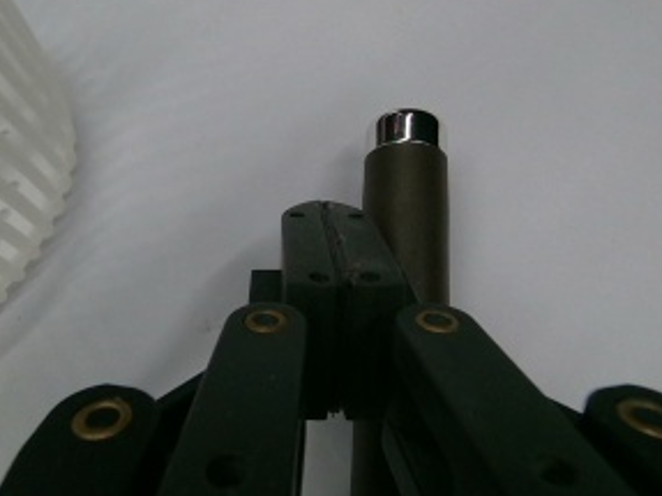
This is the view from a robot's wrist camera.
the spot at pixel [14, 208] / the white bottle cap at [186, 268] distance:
not in this picture
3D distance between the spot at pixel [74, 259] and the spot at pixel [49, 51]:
0.072 m
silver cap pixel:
[407, 128]
